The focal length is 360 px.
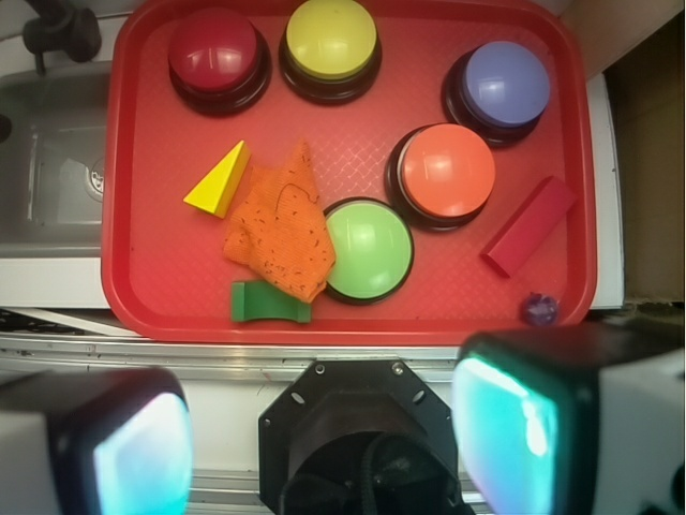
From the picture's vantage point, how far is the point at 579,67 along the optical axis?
0.299 m

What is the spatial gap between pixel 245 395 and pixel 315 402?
0.063 m

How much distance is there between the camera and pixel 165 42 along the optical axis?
11.70 inches

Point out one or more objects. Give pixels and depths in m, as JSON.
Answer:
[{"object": "wedge", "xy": [218, 179], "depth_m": 0.268}]

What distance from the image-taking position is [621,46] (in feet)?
0.855

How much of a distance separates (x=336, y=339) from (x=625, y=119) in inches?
13.80

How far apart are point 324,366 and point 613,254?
0.292 metres

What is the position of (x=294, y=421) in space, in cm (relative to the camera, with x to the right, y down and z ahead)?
(-2.4, 12.0, 26.6)

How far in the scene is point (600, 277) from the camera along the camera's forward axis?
0.316 meters

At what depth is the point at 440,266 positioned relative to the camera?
11.75 inches

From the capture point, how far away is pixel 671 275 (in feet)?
0.919

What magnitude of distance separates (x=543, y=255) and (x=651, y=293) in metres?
0.112

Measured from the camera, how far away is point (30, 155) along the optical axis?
298mm

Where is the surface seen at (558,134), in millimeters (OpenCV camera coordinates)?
(213, -117, 308)

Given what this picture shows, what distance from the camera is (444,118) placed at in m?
0.299
